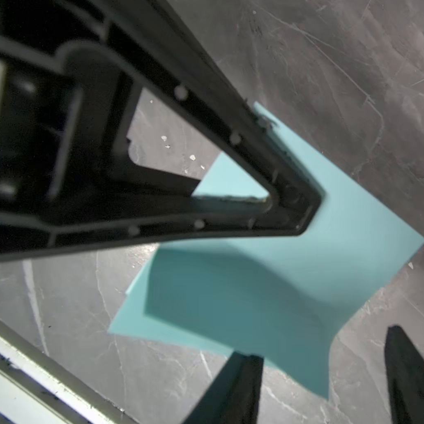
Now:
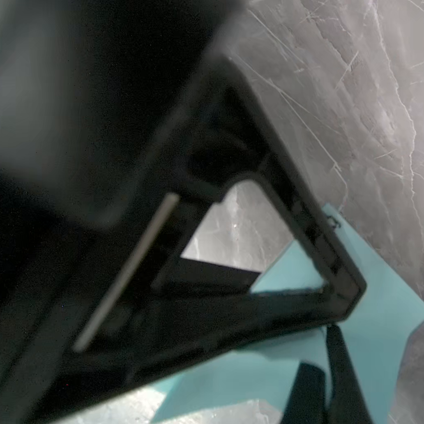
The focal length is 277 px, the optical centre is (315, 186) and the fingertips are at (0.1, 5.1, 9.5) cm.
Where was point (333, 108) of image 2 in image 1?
[360, 39]
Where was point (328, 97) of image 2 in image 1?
[355, 29]
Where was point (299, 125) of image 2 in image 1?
[326, 64]
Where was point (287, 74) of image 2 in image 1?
[310, 15]
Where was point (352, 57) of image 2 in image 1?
out of view
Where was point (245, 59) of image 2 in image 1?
[268, 9]
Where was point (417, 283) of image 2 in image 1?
out of view
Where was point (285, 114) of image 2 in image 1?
[311, 55]
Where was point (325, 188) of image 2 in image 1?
[359, 123]
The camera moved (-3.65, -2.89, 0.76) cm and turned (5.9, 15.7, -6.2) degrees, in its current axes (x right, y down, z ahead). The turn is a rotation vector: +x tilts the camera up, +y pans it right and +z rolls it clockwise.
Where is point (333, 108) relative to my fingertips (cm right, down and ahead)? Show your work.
In image 1: (360, 39)
Lens distortion: small
Without the rotation = (360, 39) rotated by (-5.9, -15.7, 6.2) degrees = (297, 77)
Shift in x = 297 - 333 = -36 px
Pixels from centre = 297 - 315 = -18 px
Depth = (focal length * move right - pixels from centre * move ahead) / shift = (277 * (-3.65) - (-18) * 0.76) / (-36) = (-1011.05 - (-13.68)) / (-36) = -997.37 / (-36) = 27.7 cm
Right of the camera ≈ 1.8 cm
Down from the camera ≈ -7.3 cm
From the fingertips = (right, down, depth) - fingertips = (1.8, -7.3, 27.7) - (0.1, 5.1, 9.5) = (1.7, -12.4, 18.2) cm
If I closed now, would that point be between the fingertips? no
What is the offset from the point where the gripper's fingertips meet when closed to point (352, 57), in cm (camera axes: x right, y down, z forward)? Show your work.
In image 1: out of view, so can't triangulate
Depth by eye ≈ 28.3 cm
Right of the camera ≈ 3.8 cm
Down from the camera ≈ -12.3 cm
From the fingertips = (right, down, depth) - fingertips = (3.8, -12.3, 28.3) - (0.1, 5.1, 9.5) = (3.7, -17.4, 18.8) cm
If I closed now, would that point be between the fingertips? no
